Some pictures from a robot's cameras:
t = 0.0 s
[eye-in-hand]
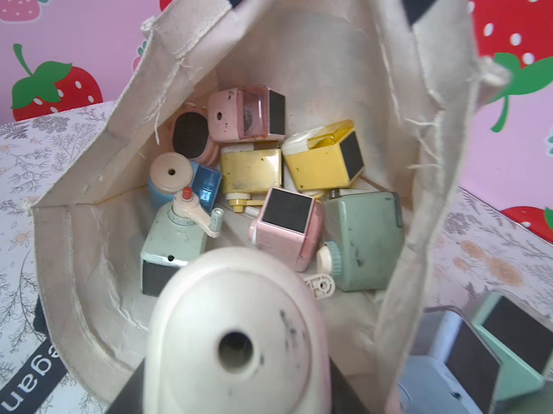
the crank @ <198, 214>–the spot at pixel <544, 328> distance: 12 inches
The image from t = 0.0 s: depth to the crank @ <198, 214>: 10 inches
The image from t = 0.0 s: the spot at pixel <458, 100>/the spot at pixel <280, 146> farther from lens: the spot at pixel <280, 146>
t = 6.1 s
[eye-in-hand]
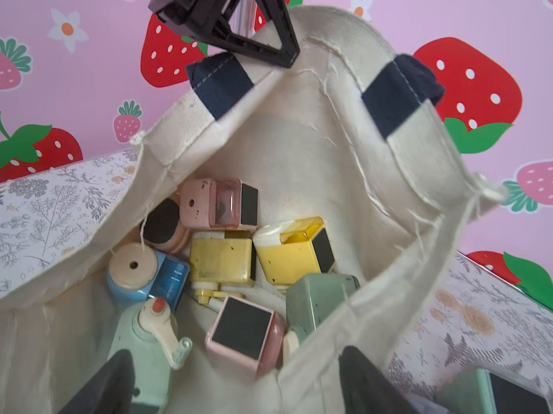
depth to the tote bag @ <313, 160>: 11 inches
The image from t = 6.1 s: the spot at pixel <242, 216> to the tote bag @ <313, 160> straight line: 4 inches
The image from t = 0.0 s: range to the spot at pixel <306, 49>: 10 inches
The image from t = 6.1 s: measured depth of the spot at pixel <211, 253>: 13 inches
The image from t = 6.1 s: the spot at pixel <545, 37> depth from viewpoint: 17 inches
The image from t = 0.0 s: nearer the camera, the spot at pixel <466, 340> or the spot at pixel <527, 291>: the spot at pixel <466, 340>
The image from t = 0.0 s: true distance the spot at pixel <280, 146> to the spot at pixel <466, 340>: 10 inches
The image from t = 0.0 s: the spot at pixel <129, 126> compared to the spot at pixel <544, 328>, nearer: the spot at pixel <129, 126>
